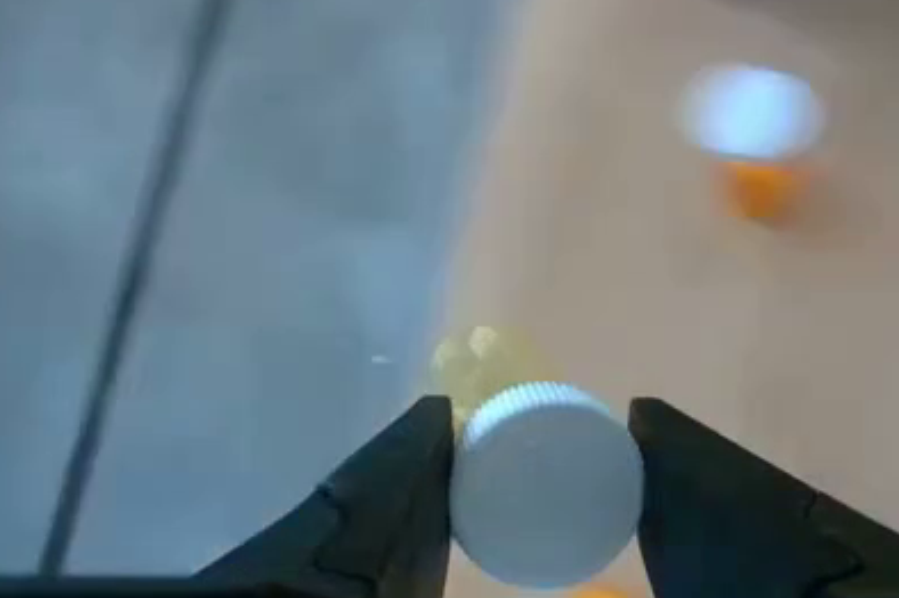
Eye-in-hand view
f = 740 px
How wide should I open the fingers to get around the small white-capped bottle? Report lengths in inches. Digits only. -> 1
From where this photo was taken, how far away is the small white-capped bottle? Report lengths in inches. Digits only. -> 4
